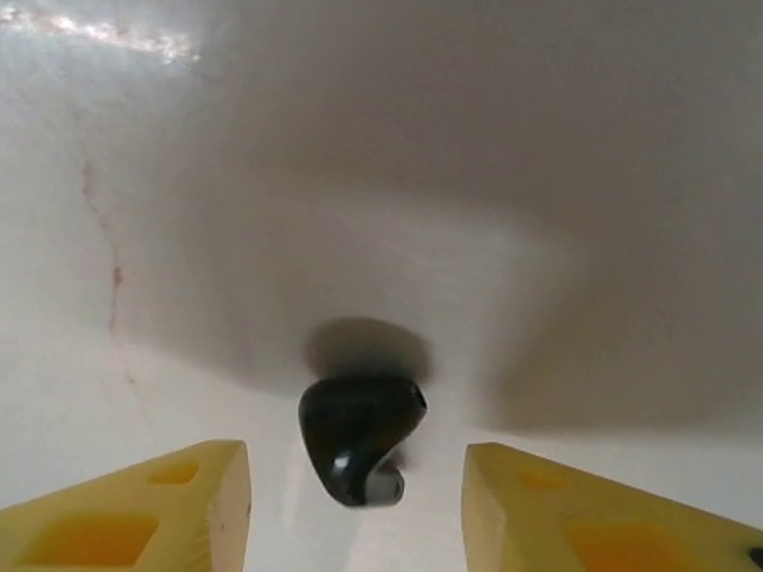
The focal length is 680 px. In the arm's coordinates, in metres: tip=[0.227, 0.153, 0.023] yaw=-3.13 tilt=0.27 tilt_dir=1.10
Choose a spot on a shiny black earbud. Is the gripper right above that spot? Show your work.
Shiny black earbud: pixel (356, 418)
Going straight down, the gripper lands at: (356, 472)
Offset right in the picture ≈ 0.000 m
Offset up in the picture ≈ 0.009 m
Picture right, in the arm's axes = (cos(yaw), sin(yaw)) = (cos(-3.13), sin(-3.13)) = (-1.000, -0.012)
Picture up, in the arm's axes = (-sin(yaw), cos(yaw)) = (0.012, -1.000)
Move = offset right · picture right + offset up · picture up = 0.000 · (-1.000, -0.012) + 0.009 · (0.012, -1.000) = (0.000, -0.009) m
New position = tip + move = (0.227, 0.153) + (0.000, -0.009) = (0.227, 0.144) m
Distance to move = √(0.000² + (-0.009)²) = 0.009 m
Lined up (within 0.02 m)? 0.009 < 0.02, so yes
